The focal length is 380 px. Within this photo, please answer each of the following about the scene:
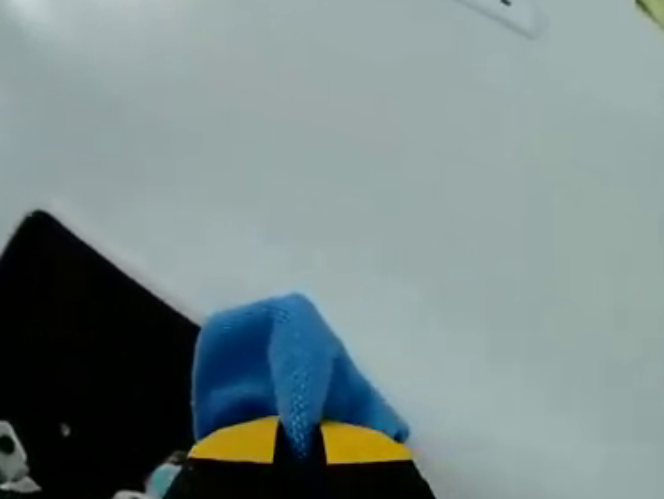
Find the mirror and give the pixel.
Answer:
[73,388]

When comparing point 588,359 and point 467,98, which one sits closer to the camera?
point 588,359

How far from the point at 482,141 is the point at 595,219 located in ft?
0.274

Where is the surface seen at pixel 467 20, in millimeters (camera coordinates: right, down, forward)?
(103, -162, 220)

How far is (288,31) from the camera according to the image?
0.203 meters

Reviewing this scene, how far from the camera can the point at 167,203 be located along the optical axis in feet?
0.538

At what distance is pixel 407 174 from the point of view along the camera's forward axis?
0.177 m

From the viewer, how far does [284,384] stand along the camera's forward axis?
0.362 ft

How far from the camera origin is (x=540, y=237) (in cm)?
17.3

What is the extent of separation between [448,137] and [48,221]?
0.213m

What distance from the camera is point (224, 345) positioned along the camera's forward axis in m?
0.125

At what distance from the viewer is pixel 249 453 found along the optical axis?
0.269 ft

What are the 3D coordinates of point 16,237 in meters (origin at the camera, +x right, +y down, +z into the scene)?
(-0.167, -0.007, 0.148)

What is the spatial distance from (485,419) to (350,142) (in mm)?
145

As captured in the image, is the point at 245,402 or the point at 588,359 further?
the point at 588,359

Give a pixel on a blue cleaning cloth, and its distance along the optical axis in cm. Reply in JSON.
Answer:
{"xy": [277, 370], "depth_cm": 11.3}

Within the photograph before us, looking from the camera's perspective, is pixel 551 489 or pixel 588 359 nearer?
pixel 551 489

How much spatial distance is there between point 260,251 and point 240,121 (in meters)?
0.071

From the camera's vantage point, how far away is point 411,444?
140 mm
